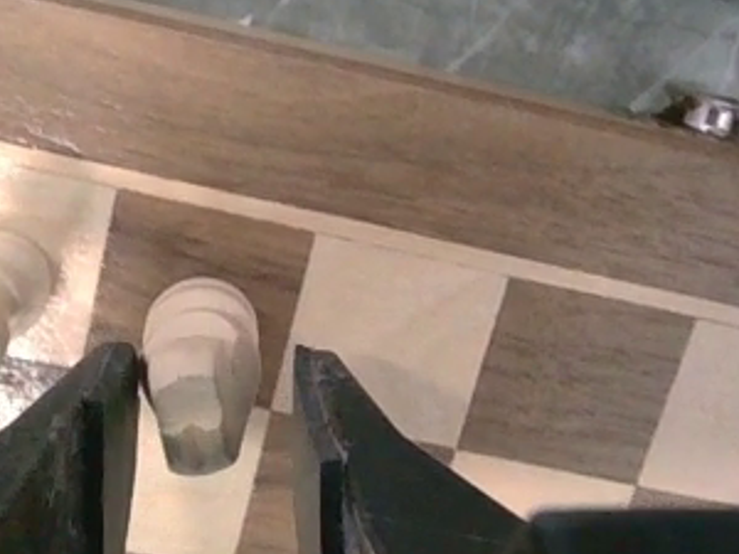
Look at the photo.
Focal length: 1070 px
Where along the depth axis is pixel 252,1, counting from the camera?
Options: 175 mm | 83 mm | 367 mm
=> 175 mm
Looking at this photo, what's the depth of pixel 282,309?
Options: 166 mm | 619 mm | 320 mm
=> 166 mm
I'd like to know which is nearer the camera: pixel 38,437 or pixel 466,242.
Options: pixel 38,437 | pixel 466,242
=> pixel 38,437
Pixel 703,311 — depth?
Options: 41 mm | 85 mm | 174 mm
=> 174 mm
